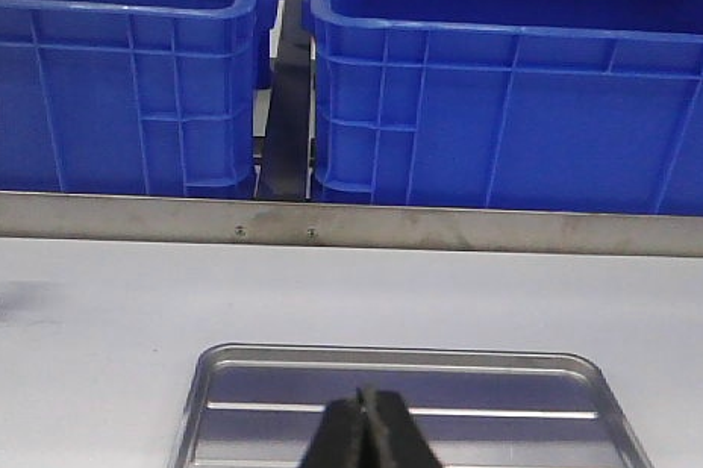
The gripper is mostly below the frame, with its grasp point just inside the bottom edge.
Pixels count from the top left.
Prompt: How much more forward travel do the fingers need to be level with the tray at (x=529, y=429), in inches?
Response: 9.7 in

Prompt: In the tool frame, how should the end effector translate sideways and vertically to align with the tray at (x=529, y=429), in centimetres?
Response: right 9.1 cm; down 16.2 cm

